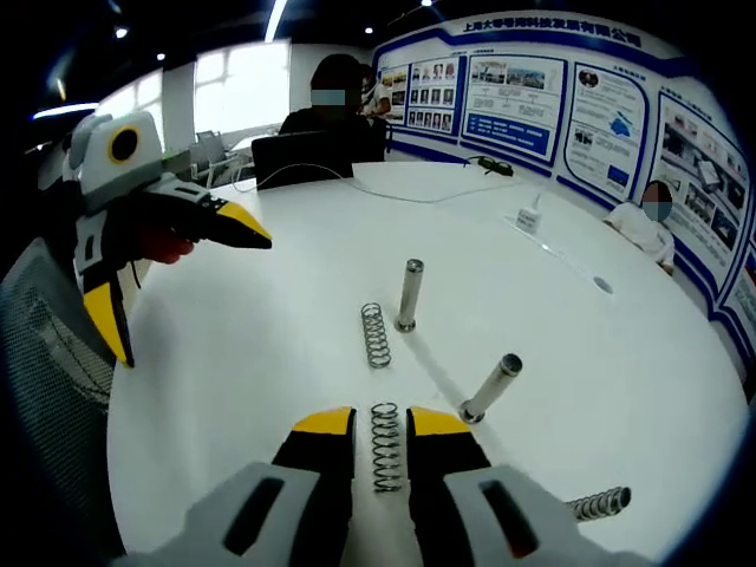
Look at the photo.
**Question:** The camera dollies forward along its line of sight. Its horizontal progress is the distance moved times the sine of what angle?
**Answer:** 52 degrees

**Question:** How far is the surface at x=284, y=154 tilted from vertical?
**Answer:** 18 degrees

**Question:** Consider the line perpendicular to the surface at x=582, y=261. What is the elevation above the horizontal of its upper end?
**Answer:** 90 degrees

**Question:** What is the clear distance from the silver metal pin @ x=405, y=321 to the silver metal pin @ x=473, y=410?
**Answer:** 7.1 cm

